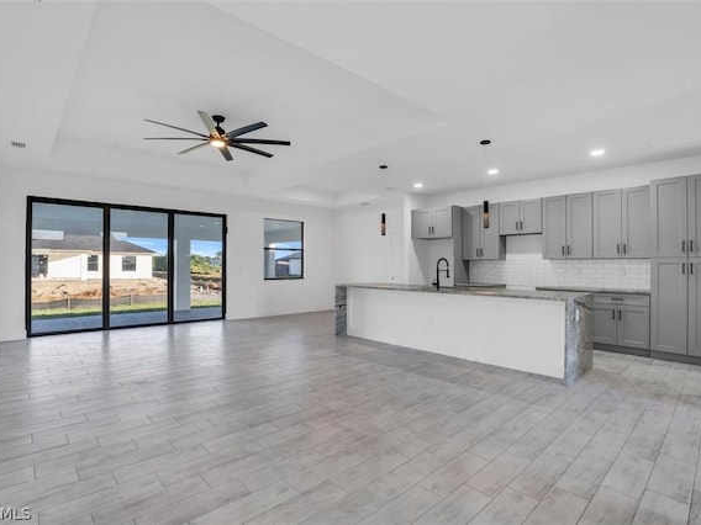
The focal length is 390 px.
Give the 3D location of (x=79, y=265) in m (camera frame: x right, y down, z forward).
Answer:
(-4.80, 0.05, 6.75)

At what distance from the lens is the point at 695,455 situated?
2.64m

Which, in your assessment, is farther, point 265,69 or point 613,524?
point 265,69

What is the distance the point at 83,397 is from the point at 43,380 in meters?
0.92

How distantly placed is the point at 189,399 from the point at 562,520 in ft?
9.70

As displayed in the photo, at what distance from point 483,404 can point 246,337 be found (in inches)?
167

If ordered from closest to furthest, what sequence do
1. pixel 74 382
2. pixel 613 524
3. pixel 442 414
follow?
pixel 613 524 < pixel 442 414 < pixel 74 382

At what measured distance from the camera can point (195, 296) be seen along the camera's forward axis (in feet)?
27.0

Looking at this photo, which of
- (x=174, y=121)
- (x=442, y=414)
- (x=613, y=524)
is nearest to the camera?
(x=613, y=524)

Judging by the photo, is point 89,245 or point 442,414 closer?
point 442,414

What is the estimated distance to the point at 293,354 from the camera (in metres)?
5.31

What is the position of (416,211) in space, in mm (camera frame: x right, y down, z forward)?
(1422, -1112, 8504)

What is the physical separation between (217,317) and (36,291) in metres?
3.26

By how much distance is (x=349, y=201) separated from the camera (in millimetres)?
9621

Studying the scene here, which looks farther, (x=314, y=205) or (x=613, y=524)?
(x=314, y=205)

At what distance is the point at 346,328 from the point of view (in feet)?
22.1

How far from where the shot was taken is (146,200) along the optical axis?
24.5ft

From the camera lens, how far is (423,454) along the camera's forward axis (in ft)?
8.45

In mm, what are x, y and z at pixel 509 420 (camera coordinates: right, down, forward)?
(1261, 1263, 3152)

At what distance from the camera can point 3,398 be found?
11.4ft

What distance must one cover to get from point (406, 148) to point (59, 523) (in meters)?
4.87

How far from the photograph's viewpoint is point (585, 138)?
4.85 m

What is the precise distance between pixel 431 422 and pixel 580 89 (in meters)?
3.09
